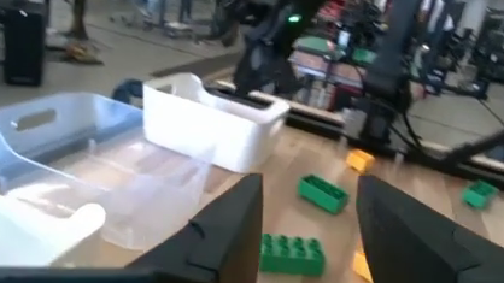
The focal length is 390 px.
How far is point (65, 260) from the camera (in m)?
0.228
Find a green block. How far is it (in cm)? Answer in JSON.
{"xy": [291, 254], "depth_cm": 36.8}
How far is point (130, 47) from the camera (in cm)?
457.6
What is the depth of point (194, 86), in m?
0.663
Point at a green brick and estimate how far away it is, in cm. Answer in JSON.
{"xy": [478, 194], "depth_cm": 60.1}
